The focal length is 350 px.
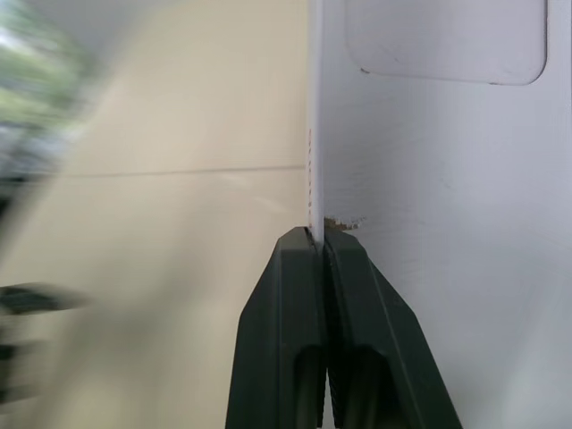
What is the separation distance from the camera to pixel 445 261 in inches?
4.53

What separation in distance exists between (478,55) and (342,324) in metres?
0.127

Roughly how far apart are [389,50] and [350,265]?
0.092 meters

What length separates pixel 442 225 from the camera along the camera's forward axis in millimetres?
118

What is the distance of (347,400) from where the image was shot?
0.063m

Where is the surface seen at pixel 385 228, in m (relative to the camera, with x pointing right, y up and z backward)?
(0.034, -0.005, -0.113)

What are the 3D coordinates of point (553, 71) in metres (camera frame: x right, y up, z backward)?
(0.111, 0.058, -0.142)

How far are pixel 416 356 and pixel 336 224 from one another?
0.047m

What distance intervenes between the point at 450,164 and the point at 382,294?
7.8 centimetres

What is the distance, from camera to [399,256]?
0.112 m

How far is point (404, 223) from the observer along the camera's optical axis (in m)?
0.115

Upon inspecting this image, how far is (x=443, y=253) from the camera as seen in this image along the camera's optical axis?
0.380 feet

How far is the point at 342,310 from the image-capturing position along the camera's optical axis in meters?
0.064

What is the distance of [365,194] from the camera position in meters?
0.114

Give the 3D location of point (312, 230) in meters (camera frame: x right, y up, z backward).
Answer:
(0.008, -0.004, -0.086)

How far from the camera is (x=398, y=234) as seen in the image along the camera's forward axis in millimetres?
114

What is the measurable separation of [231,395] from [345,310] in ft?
0.078
